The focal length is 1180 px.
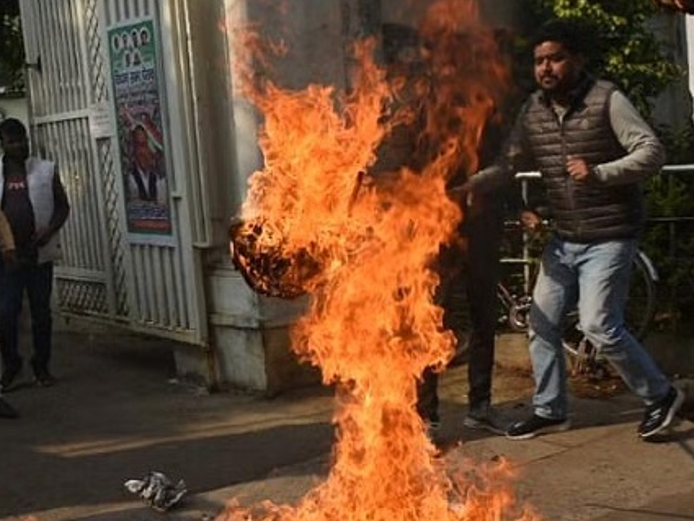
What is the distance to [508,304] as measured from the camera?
8.56 metres

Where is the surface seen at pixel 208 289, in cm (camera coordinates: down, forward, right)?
(20, 803, -95)

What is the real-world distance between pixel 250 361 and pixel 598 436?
242 cm

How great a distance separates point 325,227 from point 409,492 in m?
1.11

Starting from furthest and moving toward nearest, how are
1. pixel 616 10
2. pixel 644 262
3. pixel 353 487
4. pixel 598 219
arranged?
pixel 616 10, pixel 644 262, pixel 598 219, pixel 353 487

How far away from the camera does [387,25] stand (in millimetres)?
8527

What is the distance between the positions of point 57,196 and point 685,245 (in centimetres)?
438

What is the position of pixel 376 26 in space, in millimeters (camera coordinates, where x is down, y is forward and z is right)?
(-1632, 8318, 203)

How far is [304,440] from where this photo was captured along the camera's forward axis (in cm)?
674

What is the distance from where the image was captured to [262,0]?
7.47 meters

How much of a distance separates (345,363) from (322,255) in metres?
0.44

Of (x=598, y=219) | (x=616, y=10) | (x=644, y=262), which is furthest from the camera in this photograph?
(x=616, y=10)

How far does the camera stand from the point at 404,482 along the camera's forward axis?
4.38 m

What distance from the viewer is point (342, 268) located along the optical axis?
4.80 meters

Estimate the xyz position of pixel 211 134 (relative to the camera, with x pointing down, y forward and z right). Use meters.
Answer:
(-0.84, 7.85, -0.90)

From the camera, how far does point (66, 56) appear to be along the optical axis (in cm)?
931

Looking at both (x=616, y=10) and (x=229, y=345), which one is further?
(x=616, y=10)

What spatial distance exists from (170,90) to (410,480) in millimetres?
4291

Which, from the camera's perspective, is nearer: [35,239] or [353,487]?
[353,487]

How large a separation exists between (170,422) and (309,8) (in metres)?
2.79

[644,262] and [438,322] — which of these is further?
[644,262]

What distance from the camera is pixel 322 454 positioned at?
6409mm

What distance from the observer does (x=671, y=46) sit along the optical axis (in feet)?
38.9
